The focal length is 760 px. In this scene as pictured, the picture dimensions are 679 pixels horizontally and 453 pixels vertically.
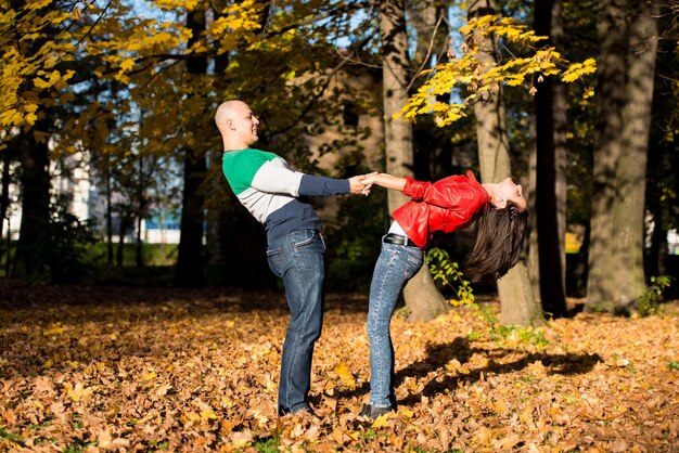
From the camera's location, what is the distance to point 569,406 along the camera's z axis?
6.06m

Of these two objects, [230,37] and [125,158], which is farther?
[125,158]

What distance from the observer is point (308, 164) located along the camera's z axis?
1525 cm

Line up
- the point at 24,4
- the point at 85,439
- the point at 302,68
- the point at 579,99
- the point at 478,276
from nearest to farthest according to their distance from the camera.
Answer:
the point at 85,439 → the point at 478,276 → the point at 24,4 → the point at 302,68 → the point at 579,99

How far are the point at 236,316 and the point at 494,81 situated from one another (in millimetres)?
6633

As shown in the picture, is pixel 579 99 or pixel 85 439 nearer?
pixel 85 439

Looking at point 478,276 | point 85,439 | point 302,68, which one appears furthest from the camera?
point 302,68

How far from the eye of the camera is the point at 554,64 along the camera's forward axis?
7.93 metres

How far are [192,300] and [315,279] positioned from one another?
37.6ft

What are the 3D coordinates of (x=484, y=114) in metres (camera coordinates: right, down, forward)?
(1.94, -1.50, 10.11)

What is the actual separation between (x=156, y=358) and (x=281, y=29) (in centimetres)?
569

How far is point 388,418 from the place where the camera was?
5.21m

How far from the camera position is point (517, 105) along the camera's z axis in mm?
22172

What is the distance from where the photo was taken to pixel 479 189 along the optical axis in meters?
5.25

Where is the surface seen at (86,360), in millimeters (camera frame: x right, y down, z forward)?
(-2475, 1309, 7391)

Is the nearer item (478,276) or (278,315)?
(478,276)

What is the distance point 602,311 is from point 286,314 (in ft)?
18.1

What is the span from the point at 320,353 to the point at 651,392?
342cm

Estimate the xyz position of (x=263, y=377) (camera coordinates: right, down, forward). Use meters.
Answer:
(-0.69, 1.36, 6.79)

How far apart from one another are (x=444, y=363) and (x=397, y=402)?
1978 millimetres

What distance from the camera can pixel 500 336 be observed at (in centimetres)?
948

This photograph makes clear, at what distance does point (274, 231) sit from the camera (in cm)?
502

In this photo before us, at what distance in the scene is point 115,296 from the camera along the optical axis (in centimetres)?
1622
